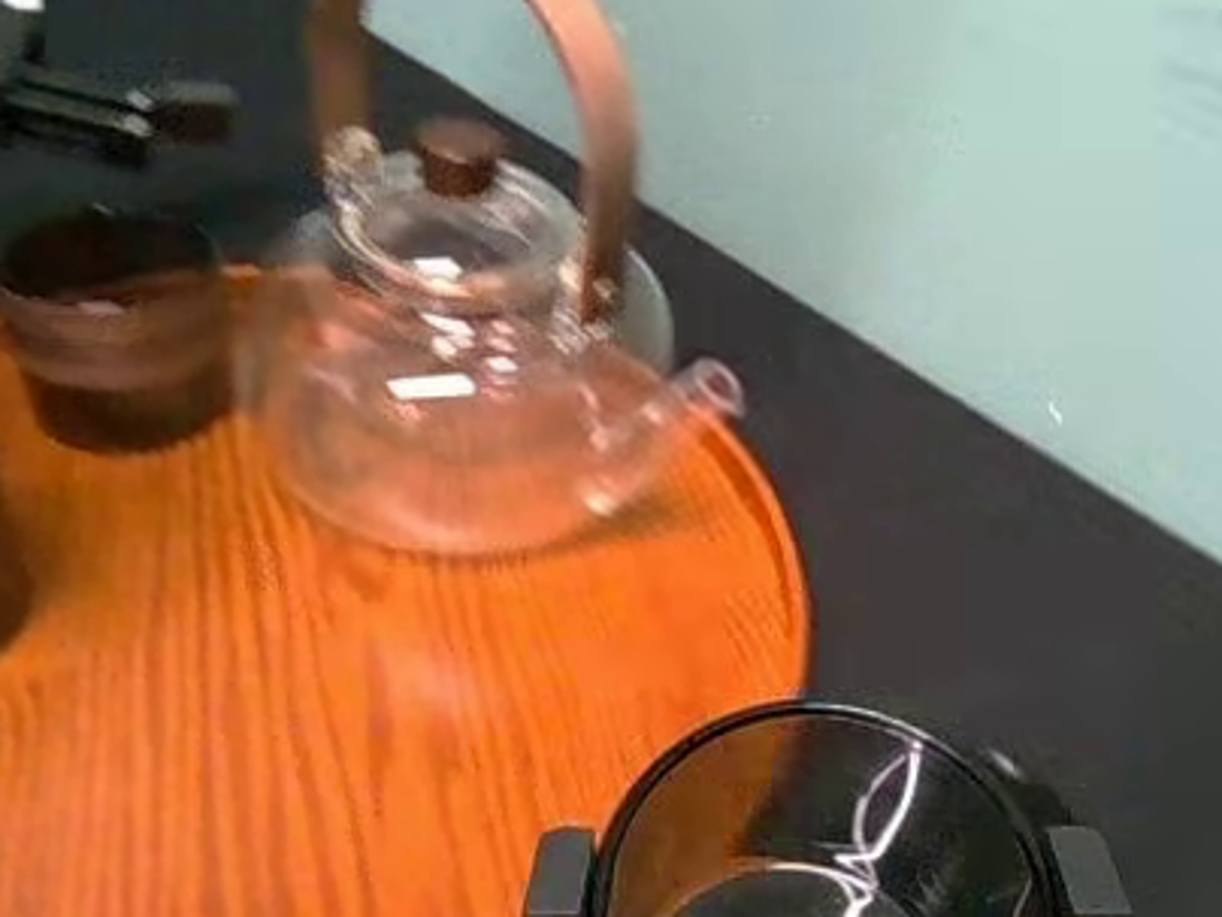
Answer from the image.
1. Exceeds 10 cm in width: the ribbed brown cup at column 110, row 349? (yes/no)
no
